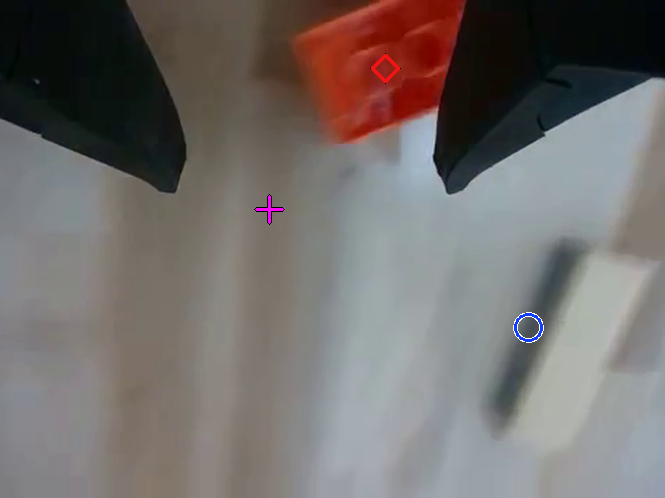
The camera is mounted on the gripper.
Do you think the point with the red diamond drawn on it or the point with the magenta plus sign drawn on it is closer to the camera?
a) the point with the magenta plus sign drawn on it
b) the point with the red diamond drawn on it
b
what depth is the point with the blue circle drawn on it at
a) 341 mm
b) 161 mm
b
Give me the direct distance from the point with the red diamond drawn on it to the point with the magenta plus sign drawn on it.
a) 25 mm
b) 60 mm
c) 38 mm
b
